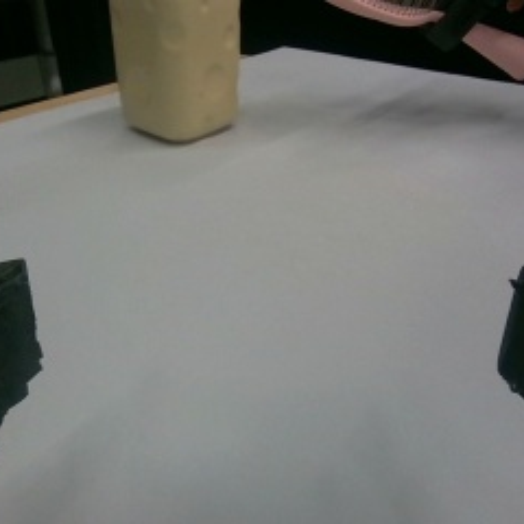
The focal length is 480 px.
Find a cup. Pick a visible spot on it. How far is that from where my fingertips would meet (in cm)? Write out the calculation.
Where the fingertips would meet: pixel (263, 293), depth ≈ 11.4 cm
Cup: pixel (175, 66), depth ≈ 35.6 cm
Ahead = object depth − fingertip depth = 35.6 − 11.4 = 24.2 cm
Right of the fingertips ≈ -4.5 cm
Down from the fingertips ≈ -15.5 cm
Total distance = √(ahead² + right² + down²) = √(24.2² + (-4.5)² + (-15.5)²) = 29.1 cm
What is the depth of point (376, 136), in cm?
41.0
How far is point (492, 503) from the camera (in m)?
0.148
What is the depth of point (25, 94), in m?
1.831
